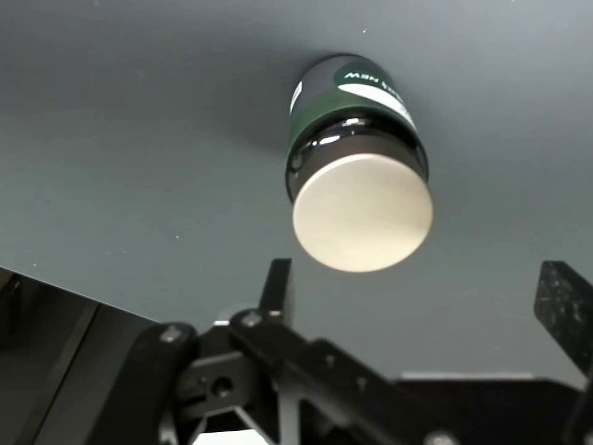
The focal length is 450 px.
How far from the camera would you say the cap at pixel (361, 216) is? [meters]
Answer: 0.174 m
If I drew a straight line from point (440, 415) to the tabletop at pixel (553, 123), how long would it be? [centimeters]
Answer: 26.2 cm
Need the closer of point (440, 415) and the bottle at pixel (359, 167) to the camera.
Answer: point (440, 415)
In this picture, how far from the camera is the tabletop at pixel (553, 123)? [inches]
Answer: 10.8 in
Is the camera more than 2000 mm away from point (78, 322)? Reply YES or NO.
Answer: NO
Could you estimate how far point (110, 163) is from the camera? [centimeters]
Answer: 29.7 cm
